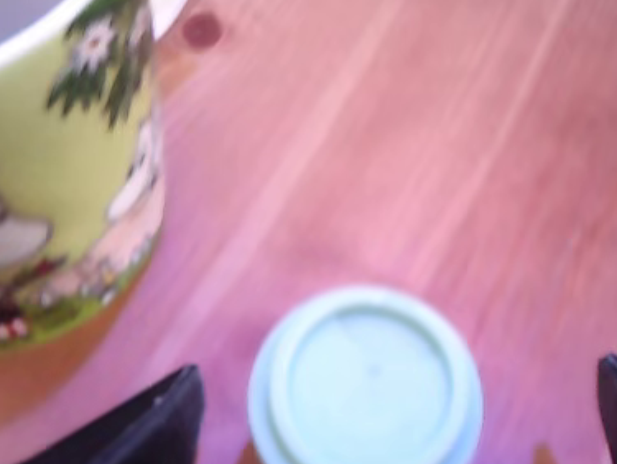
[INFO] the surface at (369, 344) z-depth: 11.7 cm.
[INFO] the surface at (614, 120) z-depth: 19.7 cm.
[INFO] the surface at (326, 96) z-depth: 19.8 cm.
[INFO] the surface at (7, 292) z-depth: 13.5 cm.
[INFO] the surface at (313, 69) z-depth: 20.3 cm.
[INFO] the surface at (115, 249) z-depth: 14.9 cm.
